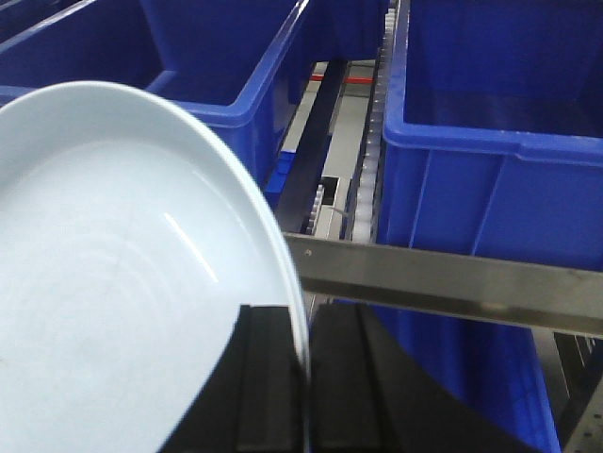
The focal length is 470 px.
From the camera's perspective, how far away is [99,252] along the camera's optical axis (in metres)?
0.16

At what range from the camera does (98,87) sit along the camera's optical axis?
0.14 m

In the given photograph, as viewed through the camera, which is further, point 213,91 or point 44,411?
point 213,91

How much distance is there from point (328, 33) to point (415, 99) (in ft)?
0.69

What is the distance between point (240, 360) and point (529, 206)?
0.42 meters

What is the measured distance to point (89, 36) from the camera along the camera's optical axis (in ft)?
2.44

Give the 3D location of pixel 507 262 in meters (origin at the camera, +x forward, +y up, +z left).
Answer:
(0.476, -0.052, -0.210)

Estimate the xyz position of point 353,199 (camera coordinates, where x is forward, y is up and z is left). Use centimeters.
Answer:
(62.3, 1.6, -7.1)

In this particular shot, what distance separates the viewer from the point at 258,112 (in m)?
0.53

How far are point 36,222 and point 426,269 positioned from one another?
402 mm

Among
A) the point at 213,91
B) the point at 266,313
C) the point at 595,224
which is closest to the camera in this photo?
the point at 266,313

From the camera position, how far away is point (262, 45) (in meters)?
0.81

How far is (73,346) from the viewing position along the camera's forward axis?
16.1 centimetres

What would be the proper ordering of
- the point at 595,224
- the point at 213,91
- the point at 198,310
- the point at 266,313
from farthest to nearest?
the point at 213,91 > the point at 595,224 > the point at 198,310 > the point at 266,313

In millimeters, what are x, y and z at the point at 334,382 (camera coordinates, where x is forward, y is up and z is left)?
(87, -32, -6)

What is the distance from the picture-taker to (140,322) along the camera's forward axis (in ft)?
0.50

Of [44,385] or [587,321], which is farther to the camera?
[587,321]

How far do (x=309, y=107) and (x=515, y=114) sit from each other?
0.35 meters

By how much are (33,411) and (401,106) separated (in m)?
0.39

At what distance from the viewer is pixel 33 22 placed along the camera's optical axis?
79.0 cm

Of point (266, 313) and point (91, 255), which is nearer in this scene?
point (266, 313)

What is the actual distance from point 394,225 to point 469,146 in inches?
4.89

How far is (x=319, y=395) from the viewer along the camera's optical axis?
0.276 feet
